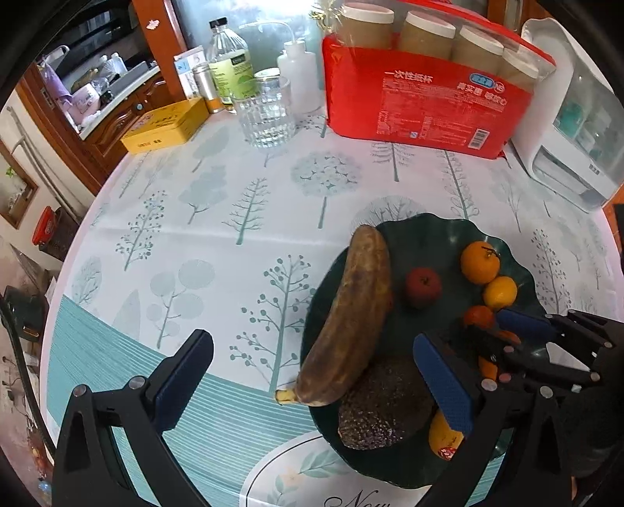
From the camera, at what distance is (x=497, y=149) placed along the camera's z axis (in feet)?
0.823

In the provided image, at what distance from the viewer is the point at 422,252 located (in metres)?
0.207

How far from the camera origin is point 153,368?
19.1 centimetres

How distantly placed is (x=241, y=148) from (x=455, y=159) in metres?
0.314

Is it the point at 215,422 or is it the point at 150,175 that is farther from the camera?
the point at 150,175

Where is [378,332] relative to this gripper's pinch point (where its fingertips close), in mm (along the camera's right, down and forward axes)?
(42, 7, 9)

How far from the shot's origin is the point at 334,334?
0.450 ft

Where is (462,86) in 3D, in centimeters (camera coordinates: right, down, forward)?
(17.4, -20.4, 17.5)

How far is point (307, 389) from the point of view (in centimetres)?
13.5

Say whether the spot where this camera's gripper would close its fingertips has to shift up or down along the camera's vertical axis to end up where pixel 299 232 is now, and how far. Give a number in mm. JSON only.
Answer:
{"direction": "up", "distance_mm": 67}

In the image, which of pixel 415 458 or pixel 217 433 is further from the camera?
pixel 217 433

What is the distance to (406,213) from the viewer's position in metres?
0.242

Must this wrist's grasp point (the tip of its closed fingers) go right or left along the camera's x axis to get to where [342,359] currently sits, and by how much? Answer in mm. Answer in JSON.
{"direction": "right", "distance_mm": 18}

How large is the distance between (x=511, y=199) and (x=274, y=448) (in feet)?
1.333

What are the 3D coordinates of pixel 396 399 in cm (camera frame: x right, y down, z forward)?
(5.0, 7.9, 11.7)

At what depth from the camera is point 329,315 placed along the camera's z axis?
0.490ft

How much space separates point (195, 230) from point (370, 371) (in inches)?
9.29

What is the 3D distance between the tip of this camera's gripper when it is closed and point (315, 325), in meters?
0.047

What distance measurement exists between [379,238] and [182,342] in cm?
20.3

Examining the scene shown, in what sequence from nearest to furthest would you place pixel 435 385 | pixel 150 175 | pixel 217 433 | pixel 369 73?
pixel 435 385
pixel 217 433
pixel 369 73
pixel 150 175

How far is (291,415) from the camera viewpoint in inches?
6.64

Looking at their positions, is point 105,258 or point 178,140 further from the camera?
point 178,140

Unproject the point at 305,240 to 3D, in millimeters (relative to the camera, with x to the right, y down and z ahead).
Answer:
(-5, -24, 237)

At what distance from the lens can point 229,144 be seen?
32.5 centimetres

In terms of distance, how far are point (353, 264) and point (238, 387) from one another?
0.462ft

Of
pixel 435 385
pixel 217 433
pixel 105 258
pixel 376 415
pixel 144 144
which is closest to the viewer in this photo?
pixel 435 385

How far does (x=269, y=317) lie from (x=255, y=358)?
0.126 ft
